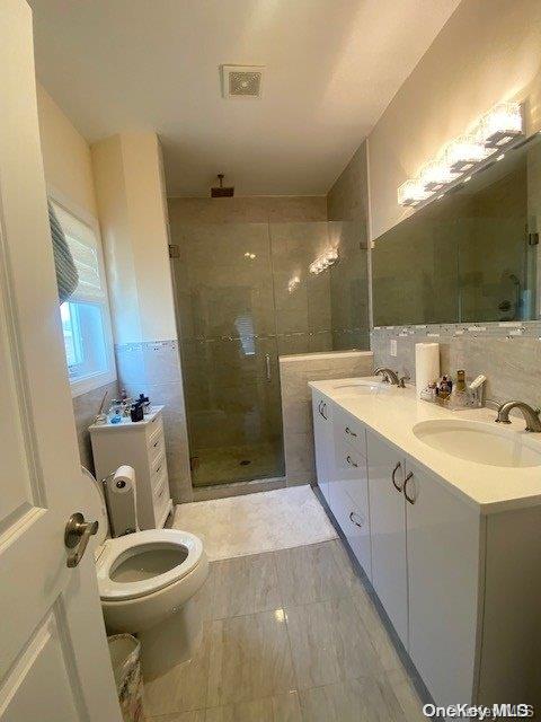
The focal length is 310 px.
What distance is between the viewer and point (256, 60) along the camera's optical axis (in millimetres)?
1551

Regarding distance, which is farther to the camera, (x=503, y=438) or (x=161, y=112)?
(x=161, y=112)

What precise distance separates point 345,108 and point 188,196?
1.60 metres

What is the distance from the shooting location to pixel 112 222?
2154 millimetres

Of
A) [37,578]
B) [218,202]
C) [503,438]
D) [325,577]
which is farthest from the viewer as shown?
[218,202]

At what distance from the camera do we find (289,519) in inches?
83.3

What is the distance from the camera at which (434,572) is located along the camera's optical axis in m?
0.92

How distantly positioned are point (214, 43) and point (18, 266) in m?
1.58

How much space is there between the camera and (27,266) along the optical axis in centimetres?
59

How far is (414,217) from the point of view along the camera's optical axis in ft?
5.93

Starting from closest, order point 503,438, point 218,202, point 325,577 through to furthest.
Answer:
point 503,438 < point 325,577 < point 218,202

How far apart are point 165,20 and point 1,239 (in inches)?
58.2

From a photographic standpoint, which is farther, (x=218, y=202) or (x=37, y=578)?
(x=218, y=202)

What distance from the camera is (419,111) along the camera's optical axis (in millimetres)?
1656

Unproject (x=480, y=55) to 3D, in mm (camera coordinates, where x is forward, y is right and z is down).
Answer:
(1271, 853, -1237)

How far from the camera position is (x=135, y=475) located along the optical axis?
186 centimetres

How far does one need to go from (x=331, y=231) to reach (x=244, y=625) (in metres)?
2.80

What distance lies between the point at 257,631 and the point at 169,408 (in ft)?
4.65

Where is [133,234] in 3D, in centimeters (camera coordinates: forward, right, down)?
(215, -94, -87)

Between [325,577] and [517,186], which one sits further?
[325,577]

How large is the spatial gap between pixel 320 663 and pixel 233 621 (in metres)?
0.42

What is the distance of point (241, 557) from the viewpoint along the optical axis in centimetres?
180

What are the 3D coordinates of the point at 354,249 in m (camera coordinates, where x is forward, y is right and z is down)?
(2.57, 0.69, -0.91)
